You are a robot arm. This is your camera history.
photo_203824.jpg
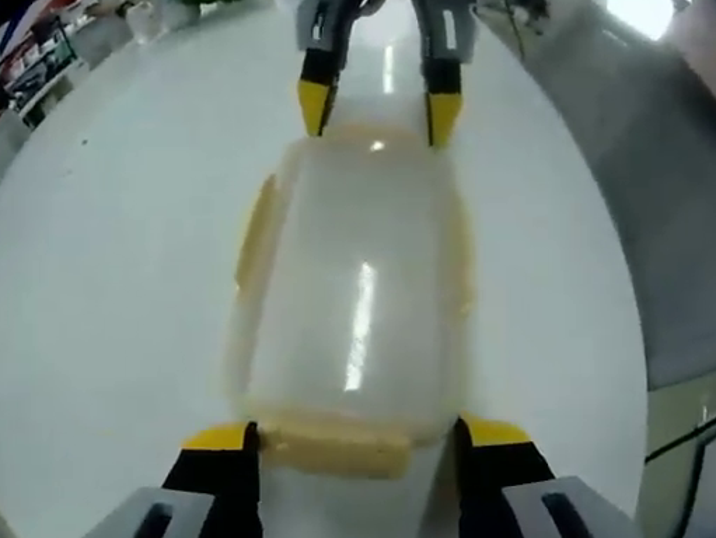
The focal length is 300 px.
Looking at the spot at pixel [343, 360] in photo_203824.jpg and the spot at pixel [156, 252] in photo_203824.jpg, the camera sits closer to the spot at pixel [343, 360] in photo_203824.jpg.
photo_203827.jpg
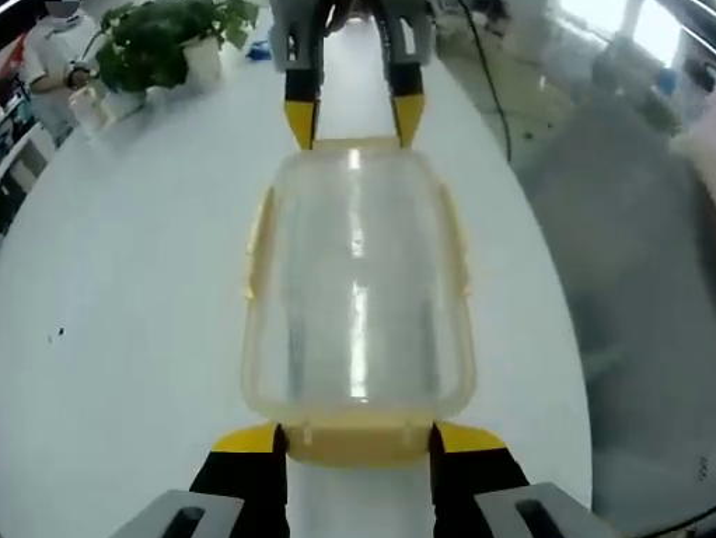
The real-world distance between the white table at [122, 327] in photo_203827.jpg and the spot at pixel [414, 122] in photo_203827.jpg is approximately 33 cm.
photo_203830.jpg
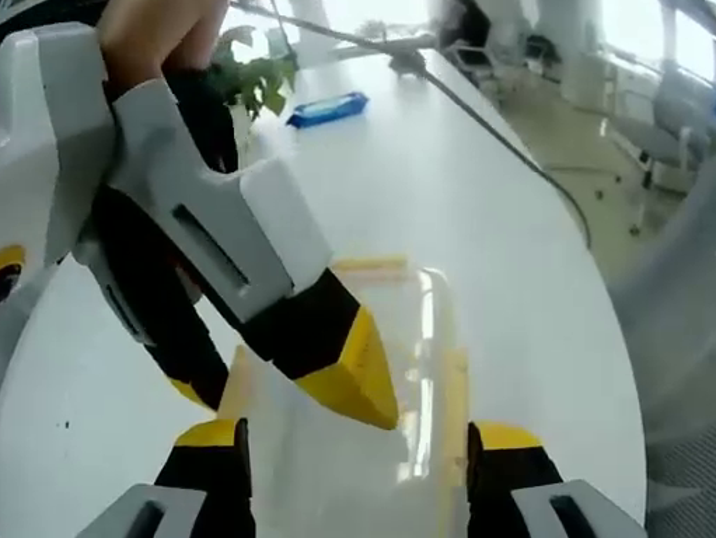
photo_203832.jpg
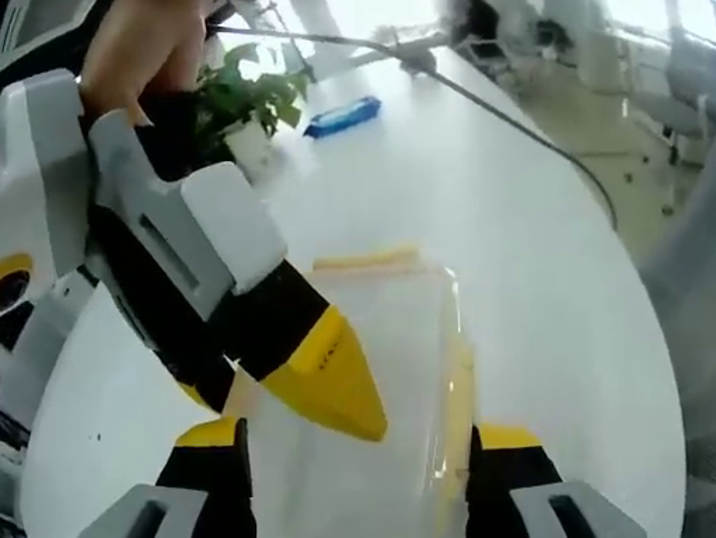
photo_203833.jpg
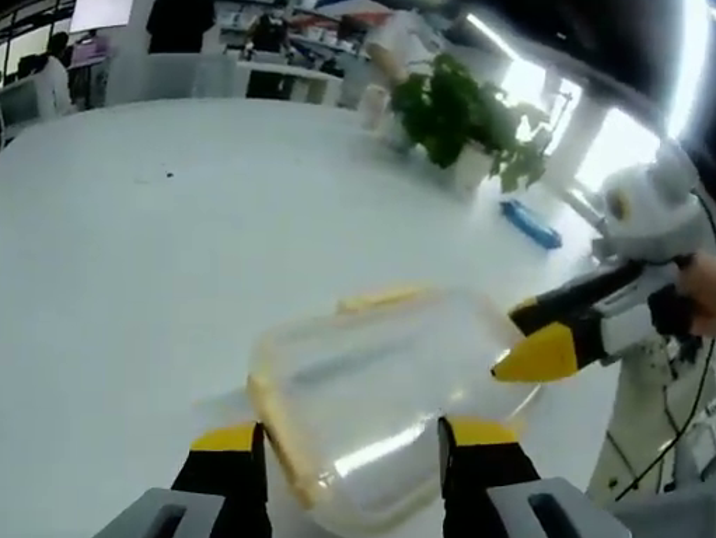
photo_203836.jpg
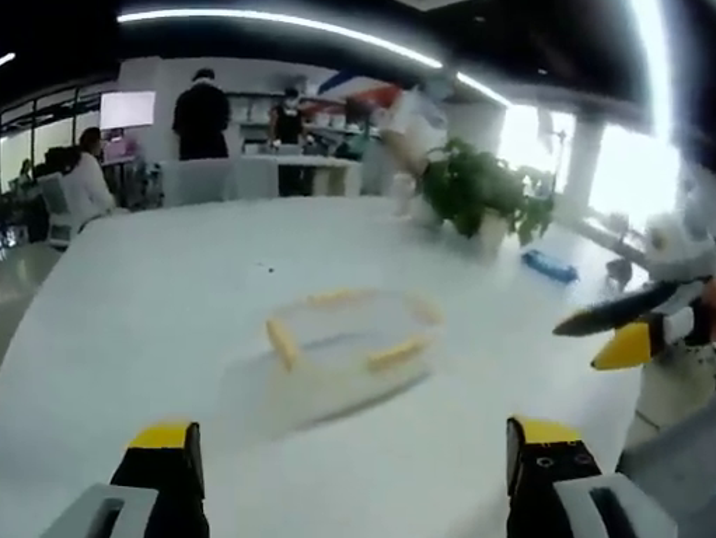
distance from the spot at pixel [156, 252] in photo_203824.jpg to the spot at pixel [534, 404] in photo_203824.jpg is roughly 24 cm
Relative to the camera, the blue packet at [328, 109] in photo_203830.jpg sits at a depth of 57 cm.
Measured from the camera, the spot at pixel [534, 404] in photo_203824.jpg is 12 cm away.
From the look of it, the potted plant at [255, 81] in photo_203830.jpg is 49 cm from the camera.
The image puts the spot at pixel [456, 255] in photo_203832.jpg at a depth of 24 cm.
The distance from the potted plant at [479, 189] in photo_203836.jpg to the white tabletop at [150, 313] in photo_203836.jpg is 75 cm.
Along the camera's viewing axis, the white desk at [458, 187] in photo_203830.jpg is 33 cm out.
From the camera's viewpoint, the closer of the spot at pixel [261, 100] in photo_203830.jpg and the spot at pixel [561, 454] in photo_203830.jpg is the spot at pixel [561, 454] in photo_203830.jpg.
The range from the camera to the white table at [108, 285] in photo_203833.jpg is 19 cm.
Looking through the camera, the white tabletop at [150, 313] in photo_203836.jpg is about 35 cm away.
